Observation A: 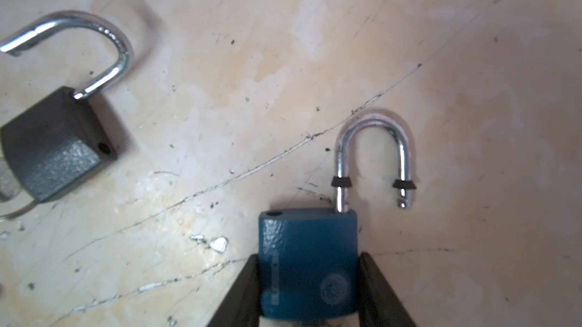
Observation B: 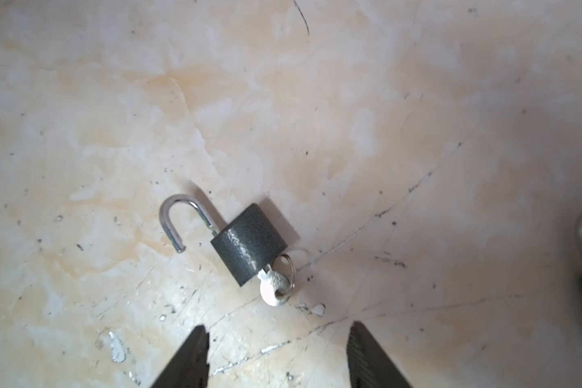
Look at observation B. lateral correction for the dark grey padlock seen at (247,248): left
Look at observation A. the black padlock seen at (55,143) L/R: left
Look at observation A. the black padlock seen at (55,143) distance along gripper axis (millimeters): 15
